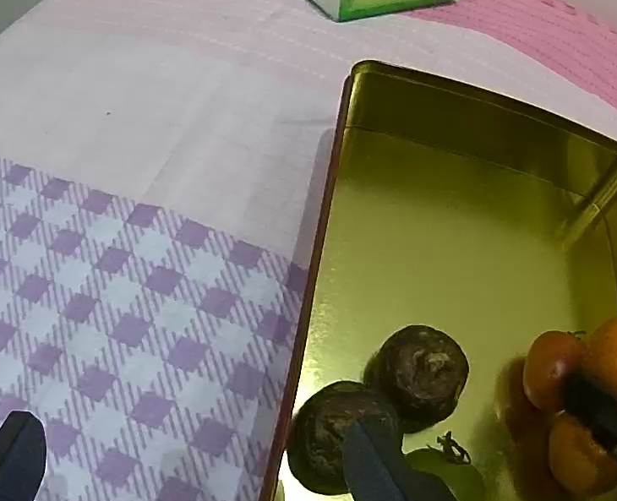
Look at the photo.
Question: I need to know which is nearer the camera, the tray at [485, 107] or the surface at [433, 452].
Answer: The surface at [433, 452] is closer to the camera.

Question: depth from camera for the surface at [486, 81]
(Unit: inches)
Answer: About 12.9 in.

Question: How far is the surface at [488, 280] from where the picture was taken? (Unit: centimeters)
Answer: Its depth is about 23.7 cm.

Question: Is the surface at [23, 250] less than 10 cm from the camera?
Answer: no

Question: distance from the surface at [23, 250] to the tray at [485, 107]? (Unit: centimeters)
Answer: Best guess: 23.4 cm.

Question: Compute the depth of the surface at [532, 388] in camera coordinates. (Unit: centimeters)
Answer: It's 19.6 cm away.

